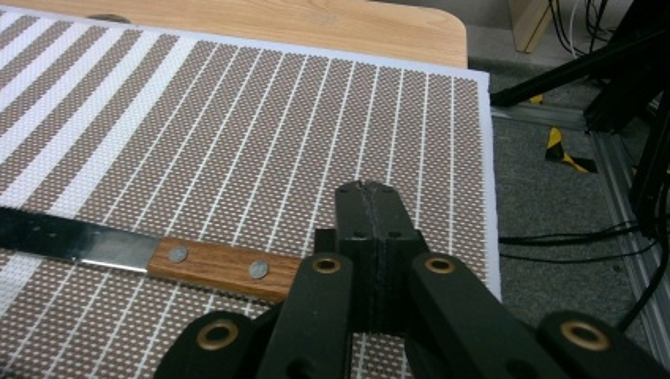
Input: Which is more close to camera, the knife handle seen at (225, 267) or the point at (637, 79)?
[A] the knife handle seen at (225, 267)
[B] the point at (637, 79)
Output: A
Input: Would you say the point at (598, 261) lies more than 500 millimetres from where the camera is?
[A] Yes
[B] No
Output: A
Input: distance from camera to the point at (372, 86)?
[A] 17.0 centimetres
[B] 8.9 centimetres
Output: A
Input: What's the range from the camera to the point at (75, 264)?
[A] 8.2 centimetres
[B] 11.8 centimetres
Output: B
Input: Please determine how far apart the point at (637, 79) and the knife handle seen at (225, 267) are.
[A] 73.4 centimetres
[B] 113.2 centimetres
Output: B
